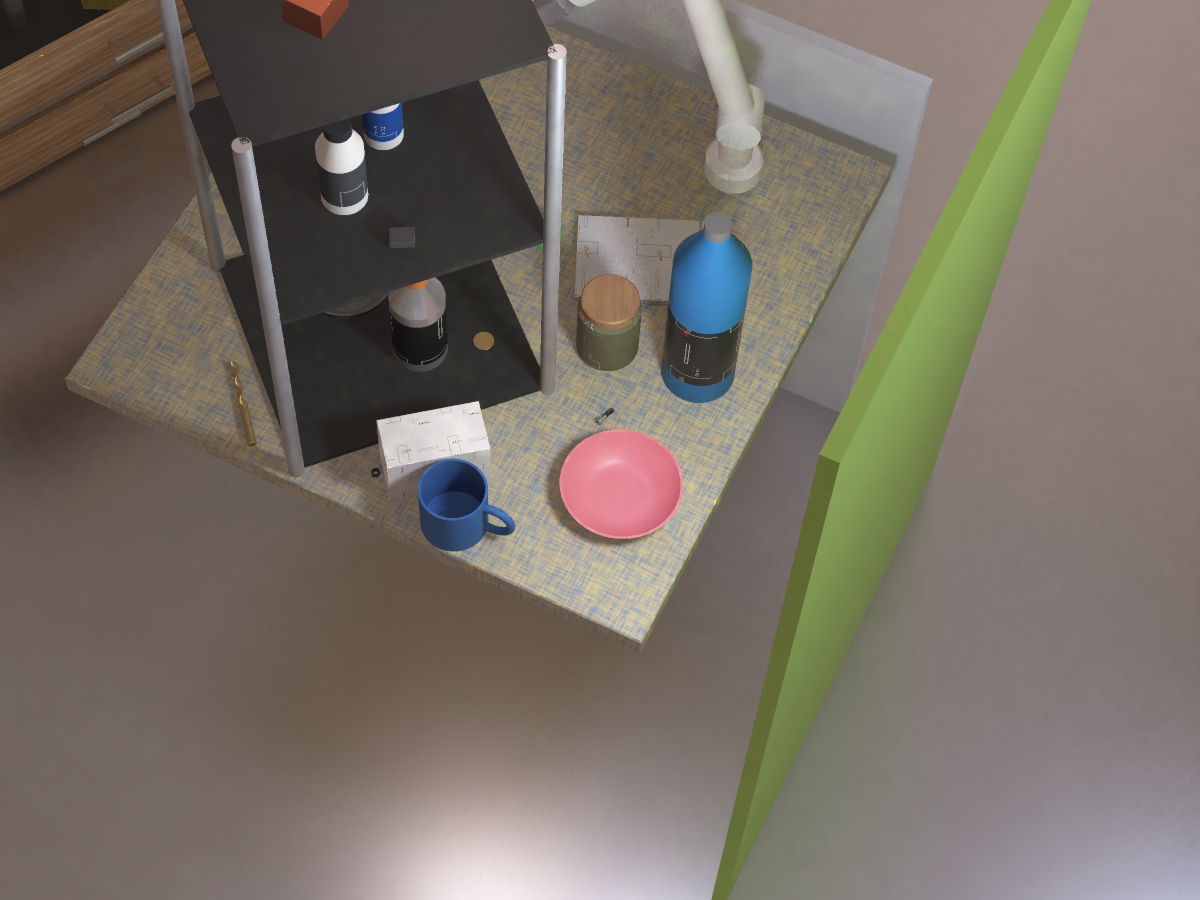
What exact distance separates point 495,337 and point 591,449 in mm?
196

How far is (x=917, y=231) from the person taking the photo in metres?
3.71

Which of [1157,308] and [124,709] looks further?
[1157,308]

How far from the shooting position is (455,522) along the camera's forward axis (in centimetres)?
258.2

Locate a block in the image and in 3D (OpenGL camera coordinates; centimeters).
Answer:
(402, 237), at (-20.8, 22.4, -245.3)

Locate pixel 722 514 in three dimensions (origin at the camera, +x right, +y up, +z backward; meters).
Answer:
(0.182, -0.096, -3.455)

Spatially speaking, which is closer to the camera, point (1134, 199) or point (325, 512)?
point (325, 512)

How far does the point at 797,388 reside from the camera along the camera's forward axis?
354.5cm

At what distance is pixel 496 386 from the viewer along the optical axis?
2743 mm

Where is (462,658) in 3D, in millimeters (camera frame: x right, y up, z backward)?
(-197, -299, -3329)

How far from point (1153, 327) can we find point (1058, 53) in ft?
4.22

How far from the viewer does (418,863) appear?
318.0cm

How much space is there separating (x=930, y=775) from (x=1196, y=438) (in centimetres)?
70.8

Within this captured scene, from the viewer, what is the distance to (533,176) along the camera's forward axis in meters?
2.90

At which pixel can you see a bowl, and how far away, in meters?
[621,484], 2.689 meters

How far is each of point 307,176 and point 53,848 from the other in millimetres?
1158

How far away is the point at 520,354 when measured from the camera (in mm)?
2765

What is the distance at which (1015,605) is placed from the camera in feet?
11.15
